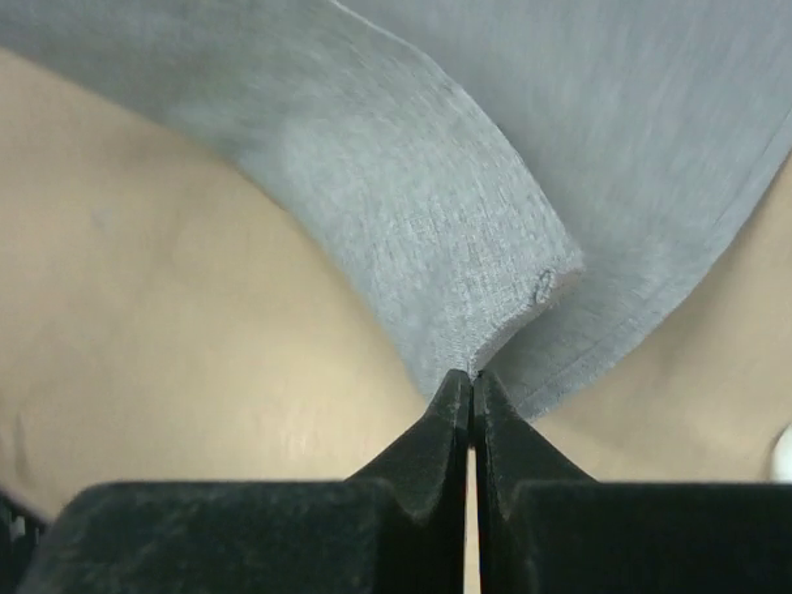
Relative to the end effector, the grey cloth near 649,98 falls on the right.
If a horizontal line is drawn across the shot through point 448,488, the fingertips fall above it.
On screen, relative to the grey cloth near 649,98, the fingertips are lower.
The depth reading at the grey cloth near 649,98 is 289 millimetres.
